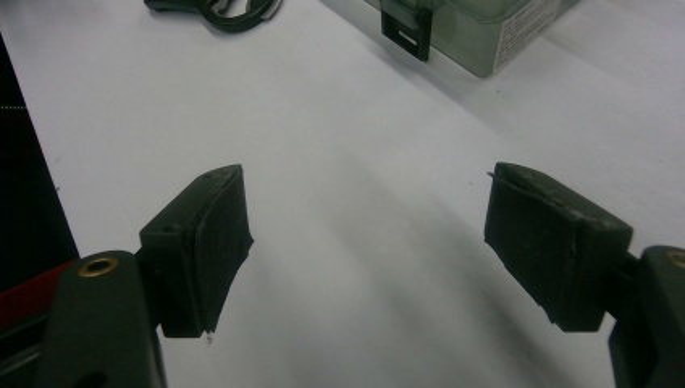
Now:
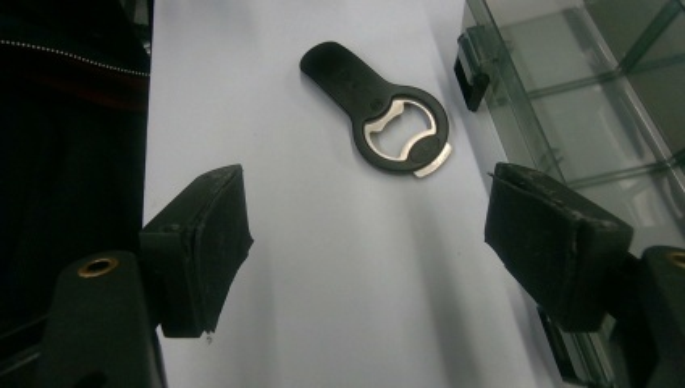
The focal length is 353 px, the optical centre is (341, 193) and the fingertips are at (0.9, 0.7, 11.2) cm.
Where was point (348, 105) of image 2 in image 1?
[191, 0]
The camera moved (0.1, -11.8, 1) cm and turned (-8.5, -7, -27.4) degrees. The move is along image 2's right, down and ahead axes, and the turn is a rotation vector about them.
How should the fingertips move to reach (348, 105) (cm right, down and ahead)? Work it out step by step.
Match in image 1: (191, 0)
Lens distortion: small
Without the rotation = (191, 0) rotated by (8.5, 7, 27.4) degrees = (350, -109)
Shift in y = -109 - 105 = -214 px
Pixels from centre = -109 - 193 = -302 px
Depth = (focal length · move down - pixels from centre · move ahead) / shift = (353 · (-11.8) - (-302) · 1) / (-214) = (-4165.4 - (-302)) / (-214) = -3863.4 / (-214) = 18.1 cm
Right of the camera = (x - centre x) · depth / focal length = (348 - 341) · 18.1 / 353 = 0.4 cm
Down from the camera = (y - centre y) · depth / focal length = (105 - 193) · 18.1 / 353 = -4.5 cm
Offset = (right, down, depth) - fingertips = (0.4, -4.5, 18.1) - (0.9, 0.7, 11.2) = (-0.5, -5.2, 6.9) cm
Is that point where the fingertips would close? no
